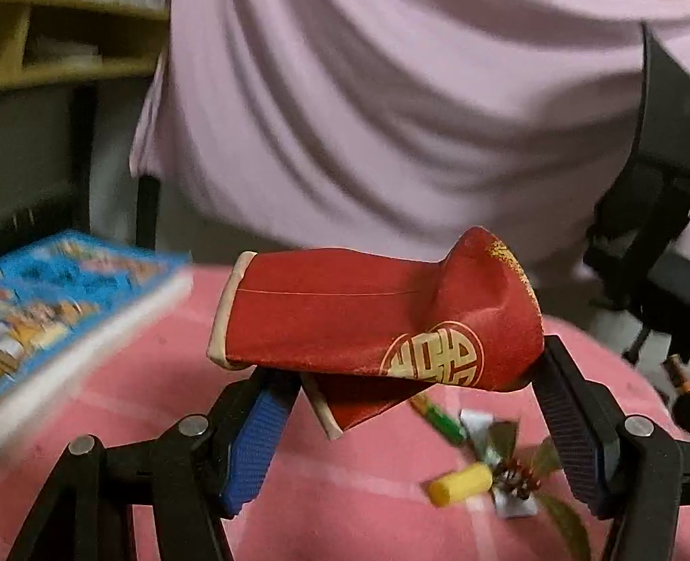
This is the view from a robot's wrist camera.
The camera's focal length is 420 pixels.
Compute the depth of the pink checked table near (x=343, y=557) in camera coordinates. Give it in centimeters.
Approximately 13.6 centimeters.
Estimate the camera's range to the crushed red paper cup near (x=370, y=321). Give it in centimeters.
The crushed red paper cup near (x=370, y=321) sits about 9.1 centimeters away.
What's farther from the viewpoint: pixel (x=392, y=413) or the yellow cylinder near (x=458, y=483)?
Pixel (x=392, y=413) is deeper.
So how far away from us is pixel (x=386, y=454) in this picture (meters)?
Estimated at 0.191 meters.
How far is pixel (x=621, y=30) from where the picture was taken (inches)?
Around 27.9 inches.
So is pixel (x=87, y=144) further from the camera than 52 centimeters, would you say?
yes
